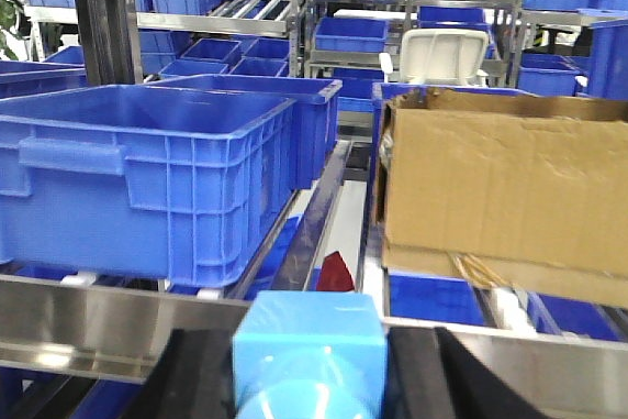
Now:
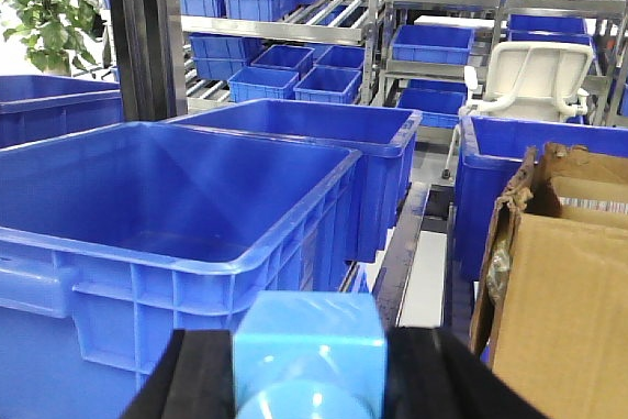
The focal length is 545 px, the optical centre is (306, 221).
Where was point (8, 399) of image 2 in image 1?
[73, 248]
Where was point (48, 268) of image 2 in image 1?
[110, 145]
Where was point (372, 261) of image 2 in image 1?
[309, 188]
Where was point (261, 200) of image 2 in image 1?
hidden
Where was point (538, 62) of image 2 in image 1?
[442, 46]
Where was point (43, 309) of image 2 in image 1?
[108, 171]
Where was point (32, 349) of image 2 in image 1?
[93, 207]
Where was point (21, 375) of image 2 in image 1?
[84, 228]
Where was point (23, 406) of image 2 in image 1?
[84, 251]
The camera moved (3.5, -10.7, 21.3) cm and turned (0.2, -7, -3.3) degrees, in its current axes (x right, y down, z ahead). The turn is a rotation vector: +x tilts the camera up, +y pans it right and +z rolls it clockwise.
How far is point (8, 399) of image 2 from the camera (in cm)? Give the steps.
Same point in image 1: (73, 248)
Lens distortion: small
Without the rotation = (73, 248) rotated by (-0.2, 7, 3.3) degrees = (147, 238)
Parallax in y = 238 − 399 = -161 px
Pixels from centre = 238 − 221 = 17 px
Depth = (focal length × move down − pixels from centre × move ahead) ÷ parallax = (545 × (-10.7) − 17 × 21.3) ÷ (-161) = (-5831.5 − 362.1) ÷ (-161) = -6193.6 ÷ (-161) = 38.5 cm
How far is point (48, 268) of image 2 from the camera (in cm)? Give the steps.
Same point in image 1: (110, 145)
Lens distortion: small
Without the rotation = (110, 145) rotated by (-0.2, 7, 3.3) degrees = (187, 141)
Parallax in x = 187 − 48 = 139 px
Pixels from centre = 187 − 306 = -119 px
Depth = (focal length × move right − pixels from centre × move ahead) ÷ parallax = (545 × 3.5 − (-119) × 21.3) ÷ 139 = (1907.5 − (-2534.7)) ÷ 139 = 4442.2 ÷ 139 = 32.0 cm
